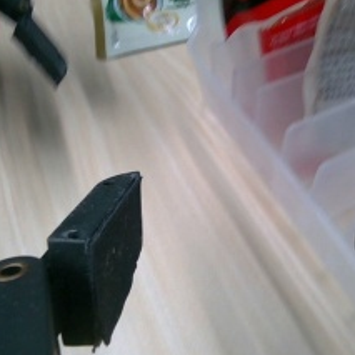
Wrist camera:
true distance point (205,207) to the bin wall seen at (295,179) = 0.072 m
point (56,247) vs point (110,81) nearer = Point (56,247)
point-to-point distance point (137,326)–point (285,28) = 0.171 m
point-to-point distance point (110,81)–point (56,247) = 0.249 m
